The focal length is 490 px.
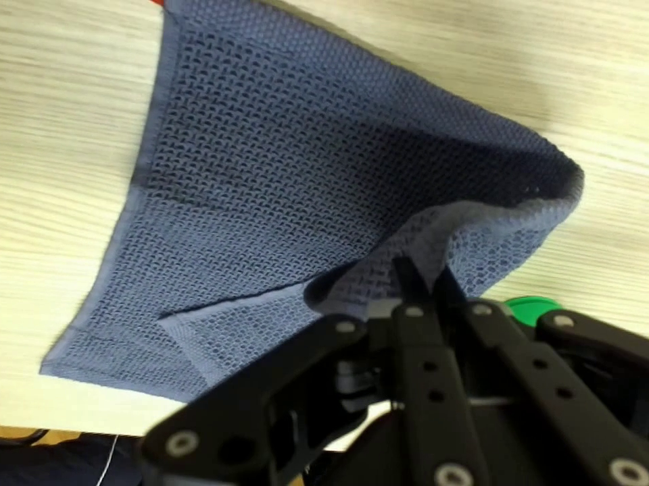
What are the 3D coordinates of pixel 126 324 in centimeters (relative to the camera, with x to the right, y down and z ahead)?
(-13.8, 5.7, 34.8)

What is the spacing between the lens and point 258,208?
0.904 ft

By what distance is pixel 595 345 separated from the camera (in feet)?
0.371

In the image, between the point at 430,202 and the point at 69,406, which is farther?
the point at 69,406

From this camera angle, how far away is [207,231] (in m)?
0.284

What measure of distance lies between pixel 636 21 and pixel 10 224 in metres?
0.331

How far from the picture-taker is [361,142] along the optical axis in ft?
0.792

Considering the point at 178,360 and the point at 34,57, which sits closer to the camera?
the point at 34,57

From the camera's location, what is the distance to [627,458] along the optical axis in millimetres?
71

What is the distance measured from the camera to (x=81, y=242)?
0.973ft

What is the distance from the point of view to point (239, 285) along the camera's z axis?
1.044ft

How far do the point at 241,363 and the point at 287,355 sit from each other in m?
0.291

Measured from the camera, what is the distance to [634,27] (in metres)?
0.204

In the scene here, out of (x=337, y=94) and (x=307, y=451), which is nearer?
(x=307, y=451)

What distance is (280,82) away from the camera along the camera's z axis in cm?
21.9

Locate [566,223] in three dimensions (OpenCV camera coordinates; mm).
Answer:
(141, -11, 286)

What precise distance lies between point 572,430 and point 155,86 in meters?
0.208

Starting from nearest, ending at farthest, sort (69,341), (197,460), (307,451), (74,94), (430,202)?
(197,460)
(307,451)
(74,94)
(430,202)
(69,341)

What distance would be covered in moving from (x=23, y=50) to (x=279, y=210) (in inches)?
5.42

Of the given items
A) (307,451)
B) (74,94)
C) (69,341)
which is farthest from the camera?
(69,341)

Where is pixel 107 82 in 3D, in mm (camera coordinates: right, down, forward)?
(-98, -73, 222)

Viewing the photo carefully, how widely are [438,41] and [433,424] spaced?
0.576 feet

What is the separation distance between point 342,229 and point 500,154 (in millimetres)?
94
